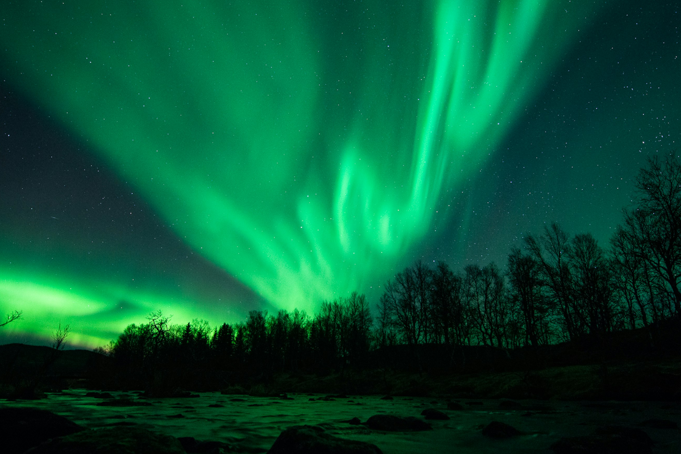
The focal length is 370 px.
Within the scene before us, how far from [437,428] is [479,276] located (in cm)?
4974

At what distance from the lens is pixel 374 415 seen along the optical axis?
14472 mm

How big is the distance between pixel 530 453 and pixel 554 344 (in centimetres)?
5460

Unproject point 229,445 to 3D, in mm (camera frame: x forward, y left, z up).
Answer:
(8855, 2589, -5259)

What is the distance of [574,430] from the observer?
1000 cm

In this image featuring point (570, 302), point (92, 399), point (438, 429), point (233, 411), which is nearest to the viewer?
point (438, 429)

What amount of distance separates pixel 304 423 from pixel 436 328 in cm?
4406

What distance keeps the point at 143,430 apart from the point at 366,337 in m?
69.6

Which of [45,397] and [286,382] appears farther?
[286,382]

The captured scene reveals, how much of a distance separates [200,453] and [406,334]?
52.6 meters

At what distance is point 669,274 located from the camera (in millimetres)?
20271

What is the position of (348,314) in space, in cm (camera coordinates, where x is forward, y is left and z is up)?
(7884, -223, -1926)

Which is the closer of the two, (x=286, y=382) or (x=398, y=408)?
(x=398, y=408)

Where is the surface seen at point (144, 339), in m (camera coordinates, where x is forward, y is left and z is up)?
(78.78, 39.84, -23.58)

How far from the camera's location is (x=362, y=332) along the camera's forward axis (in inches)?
2803

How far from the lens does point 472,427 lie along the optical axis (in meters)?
11.9

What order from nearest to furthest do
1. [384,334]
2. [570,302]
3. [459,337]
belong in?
[570,302] < [459,337] < [384,334]

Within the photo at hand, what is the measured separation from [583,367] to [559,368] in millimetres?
1687

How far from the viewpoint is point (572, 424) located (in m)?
11.1

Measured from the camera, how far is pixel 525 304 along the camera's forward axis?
4550cm

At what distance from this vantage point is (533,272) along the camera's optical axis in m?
45.1

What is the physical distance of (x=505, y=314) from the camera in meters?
52.6

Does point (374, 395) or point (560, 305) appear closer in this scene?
point (374, 395)
